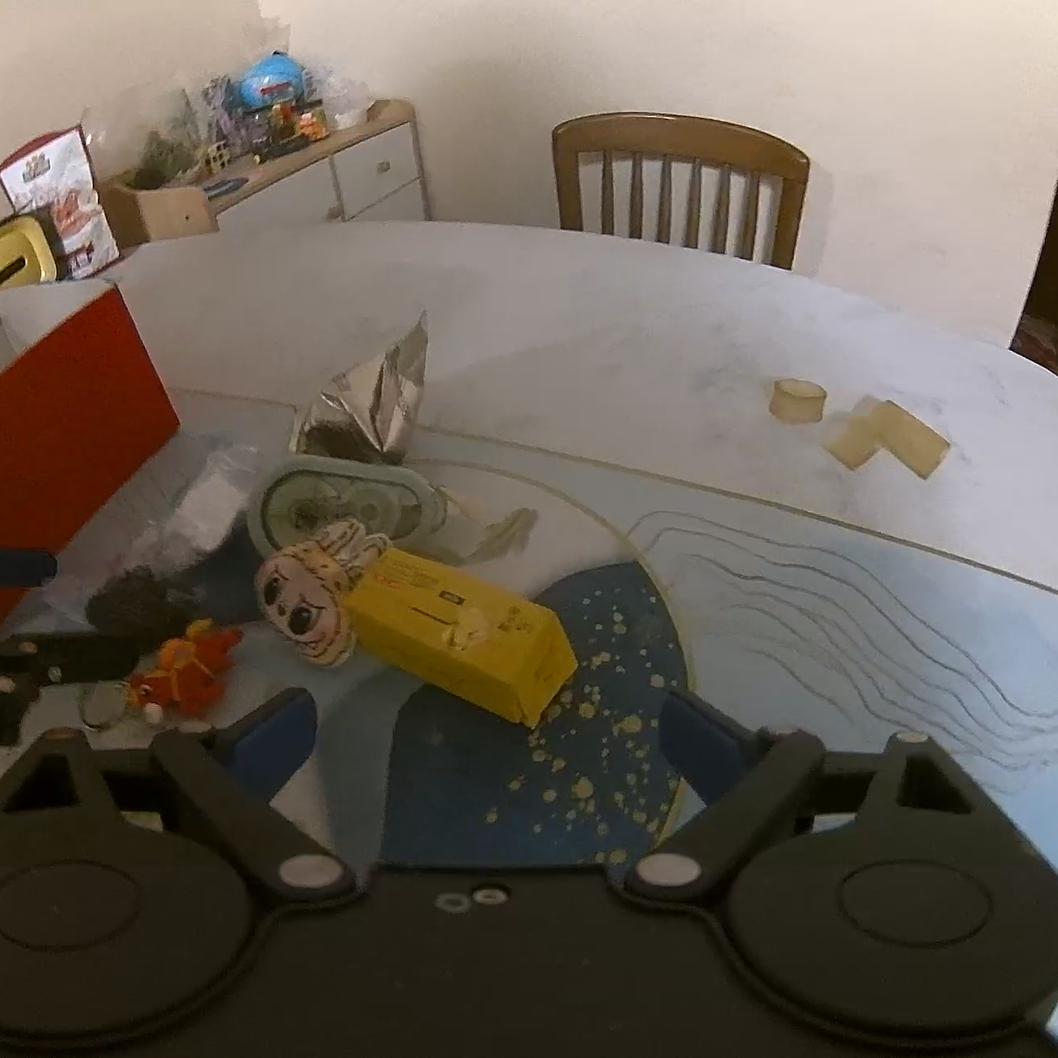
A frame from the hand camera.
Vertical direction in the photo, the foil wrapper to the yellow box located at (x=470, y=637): down.
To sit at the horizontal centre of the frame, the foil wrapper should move right.
